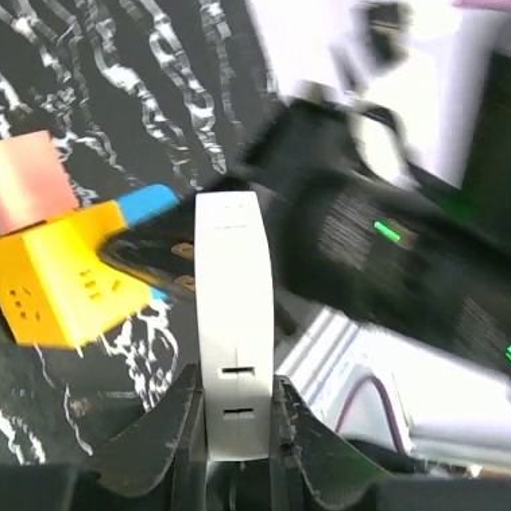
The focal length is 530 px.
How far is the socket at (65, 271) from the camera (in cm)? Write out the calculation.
Actual size ≈ 6.2 cm
Opposite edges: (47, 220), (90, 342)
Apparent size = sqrt((90 - 47)^2 + (342 - 220)^2) = 129 px
Depth = focal length * actual size / apparent size = 530 * 6.2 / 129 = 25.5 cm
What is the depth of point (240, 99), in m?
0.452
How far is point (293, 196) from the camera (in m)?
0.202
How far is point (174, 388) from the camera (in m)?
0.130
